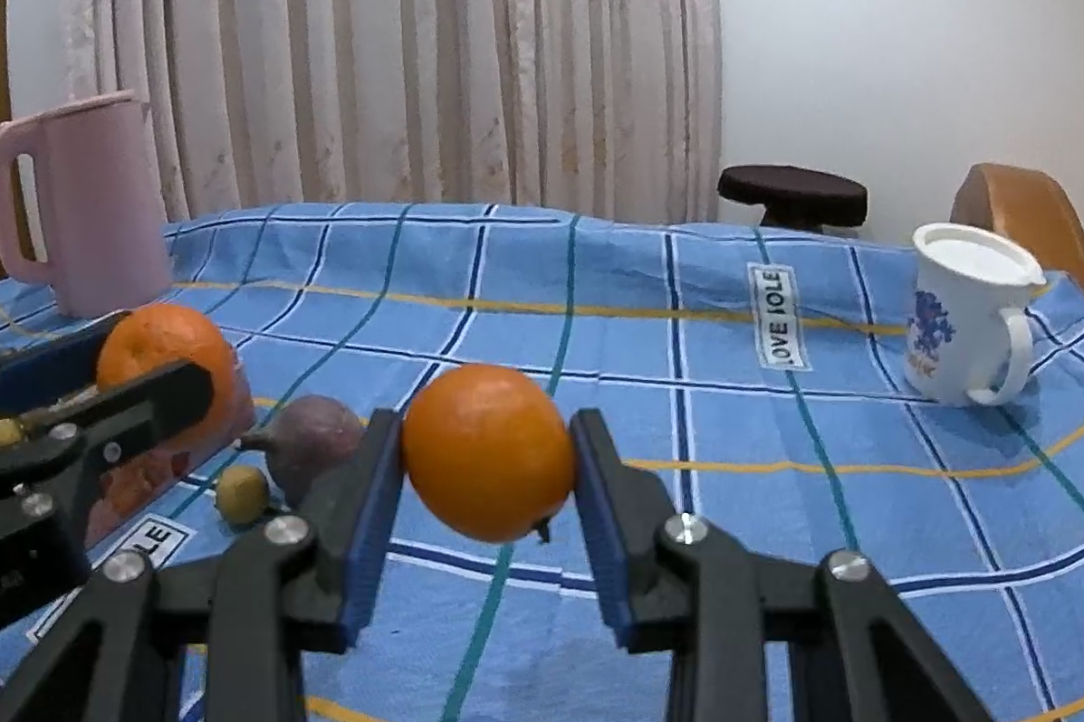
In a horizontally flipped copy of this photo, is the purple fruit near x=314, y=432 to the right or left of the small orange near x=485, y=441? right
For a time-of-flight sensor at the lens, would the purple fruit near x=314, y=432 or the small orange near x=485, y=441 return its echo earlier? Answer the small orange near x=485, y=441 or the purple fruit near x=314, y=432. the small orange
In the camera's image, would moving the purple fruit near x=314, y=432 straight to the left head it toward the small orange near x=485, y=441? no
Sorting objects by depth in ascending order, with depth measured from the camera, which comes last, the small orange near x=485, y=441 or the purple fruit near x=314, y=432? the purple fruit
